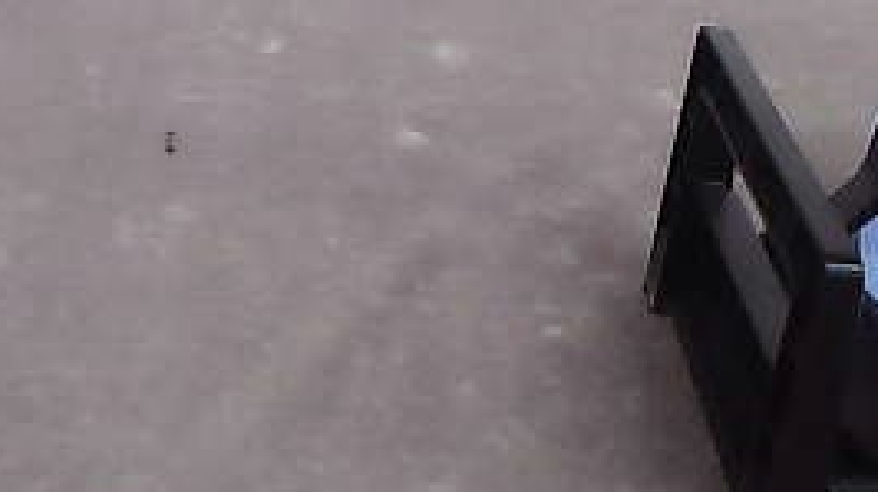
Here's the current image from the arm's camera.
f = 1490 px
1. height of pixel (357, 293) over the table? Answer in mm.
Measured up from the table, pixel (357, 293) is at 0 millimetres.
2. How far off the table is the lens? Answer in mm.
The lens's height over the table is 212 millimetres.
